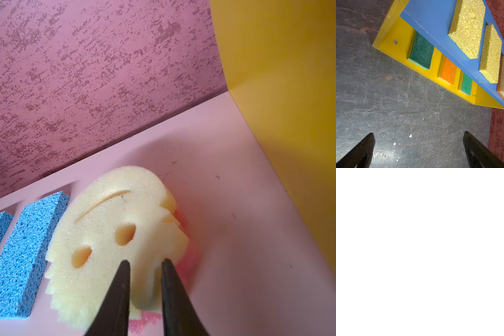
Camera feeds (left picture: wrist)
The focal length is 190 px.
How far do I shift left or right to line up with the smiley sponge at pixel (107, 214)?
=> left: 2.3 centimeters
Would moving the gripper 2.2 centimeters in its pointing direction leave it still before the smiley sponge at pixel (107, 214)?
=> yes
